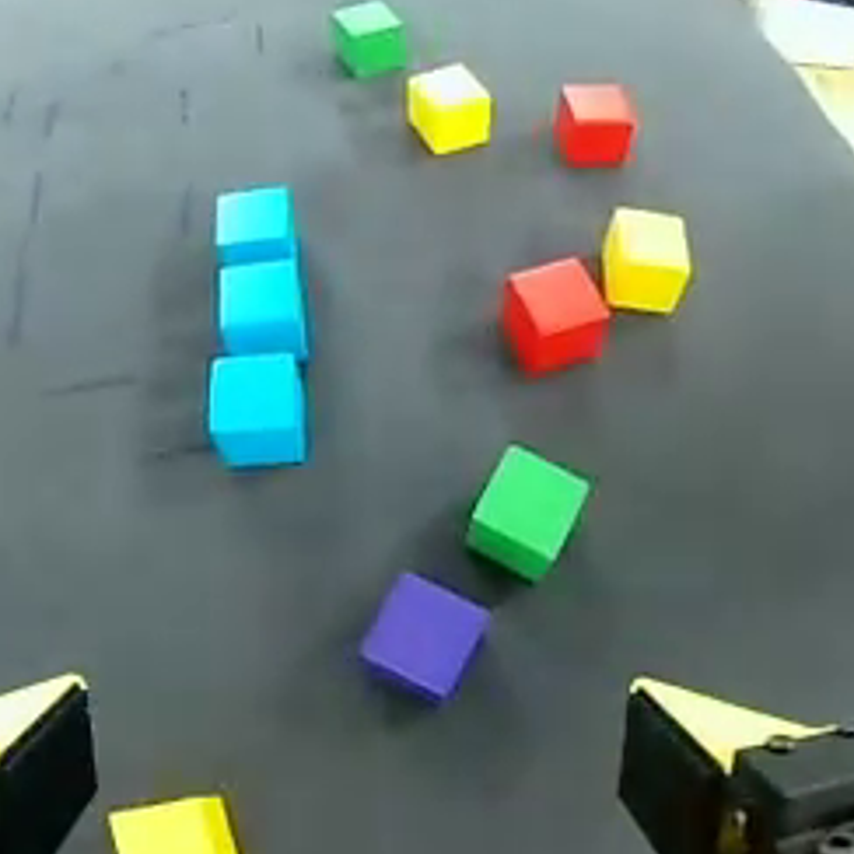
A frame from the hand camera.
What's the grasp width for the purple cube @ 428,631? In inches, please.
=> Something like 1 inch.
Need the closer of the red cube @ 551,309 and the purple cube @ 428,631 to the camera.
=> Pretty sure it's the purple cube.
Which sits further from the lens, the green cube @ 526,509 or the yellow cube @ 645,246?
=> The yellow cube is more distant.
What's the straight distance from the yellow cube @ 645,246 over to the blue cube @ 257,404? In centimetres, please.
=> ~17 centimetres
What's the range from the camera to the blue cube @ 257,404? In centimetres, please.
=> Looks like 25 centimetres.
